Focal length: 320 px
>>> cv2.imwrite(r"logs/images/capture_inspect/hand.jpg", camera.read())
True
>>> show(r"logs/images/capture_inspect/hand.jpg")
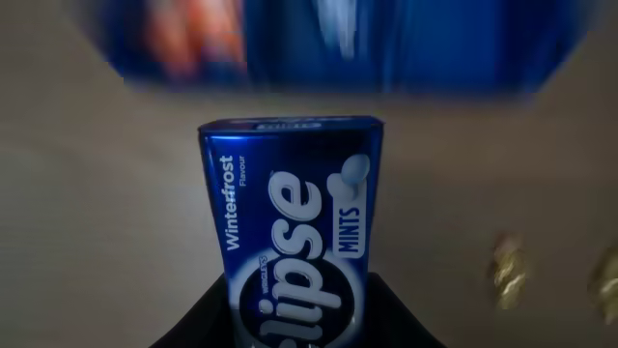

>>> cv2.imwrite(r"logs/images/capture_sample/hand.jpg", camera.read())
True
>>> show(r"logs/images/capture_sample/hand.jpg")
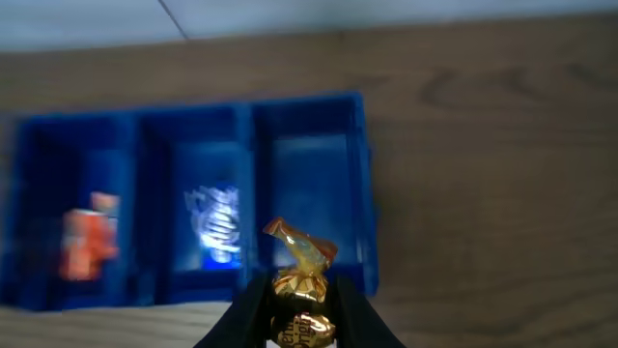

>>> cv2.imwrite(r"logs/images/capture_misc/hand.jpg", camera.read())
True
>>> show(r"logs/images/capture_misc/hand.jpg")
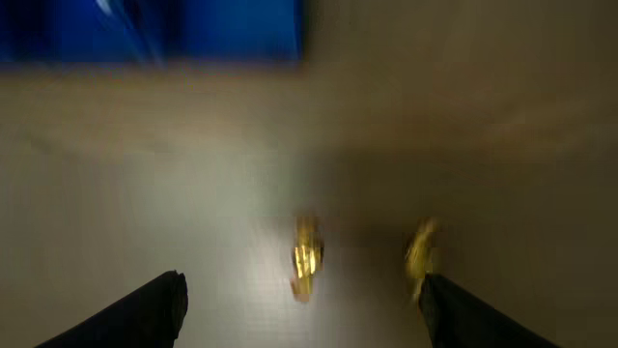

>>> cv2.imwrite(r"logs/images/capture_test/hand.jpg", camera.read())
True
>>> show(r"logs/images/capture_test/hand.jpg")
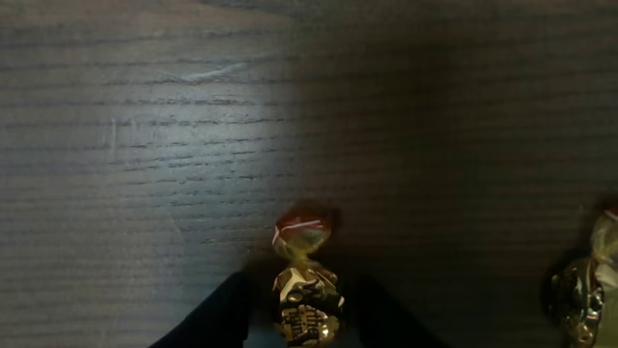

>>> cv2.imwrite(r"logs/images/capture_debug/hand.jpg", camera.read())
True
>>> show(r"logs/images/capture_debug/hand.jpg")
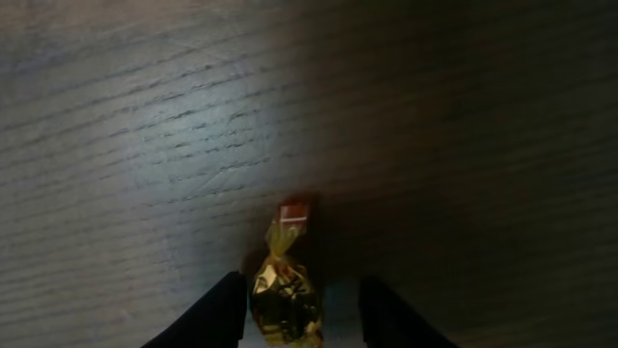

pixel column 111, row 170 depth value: 93 mm
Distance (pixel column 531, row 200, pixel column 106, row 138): 128 mm
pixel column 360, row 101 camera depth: 89 mm
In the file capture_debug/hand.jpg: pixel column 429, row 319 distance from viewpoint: 106 mm
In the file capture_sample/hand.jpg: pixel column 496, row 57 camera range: 361 mm
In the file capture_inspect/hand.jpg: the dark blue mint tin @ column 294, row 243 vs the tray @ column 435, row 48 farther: The tray
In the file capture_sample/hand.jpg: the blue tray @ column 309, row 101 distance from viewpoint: 268 mm
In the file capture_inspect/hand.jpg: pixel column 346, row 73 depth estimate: 245 mm
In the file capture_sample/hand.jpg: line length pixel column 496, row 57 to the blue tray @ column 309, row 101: 246 mm
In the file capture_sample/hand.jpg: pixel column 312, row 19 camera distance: 357 mm
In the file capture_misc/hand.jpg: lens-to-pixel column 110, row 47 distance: 216 mm
